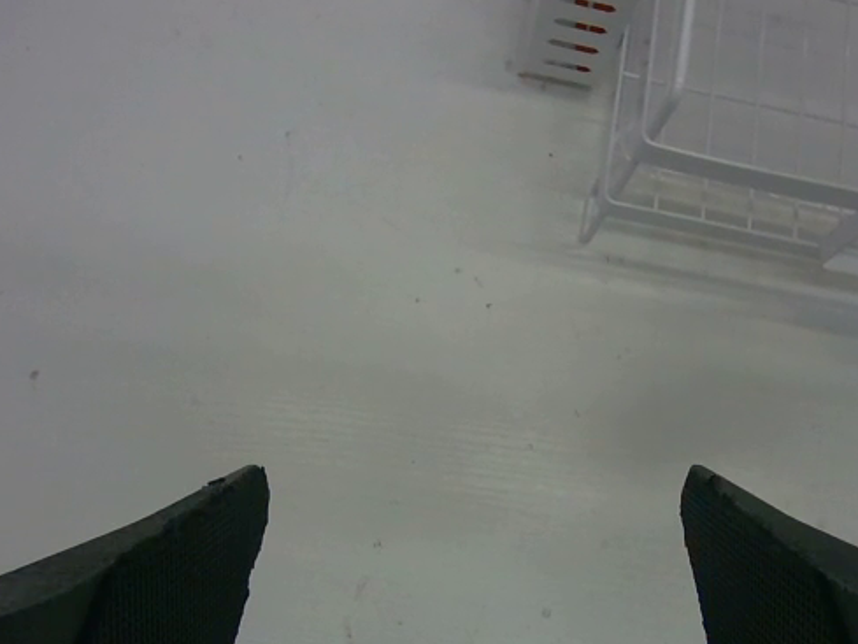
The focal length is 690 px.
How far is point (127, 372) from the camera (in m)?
0.344
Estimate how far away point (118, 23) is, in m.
0.383
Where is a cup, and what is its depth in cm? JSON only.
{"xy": [572, 28], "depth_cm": 35.9}
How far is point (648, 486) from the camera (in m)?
0.367
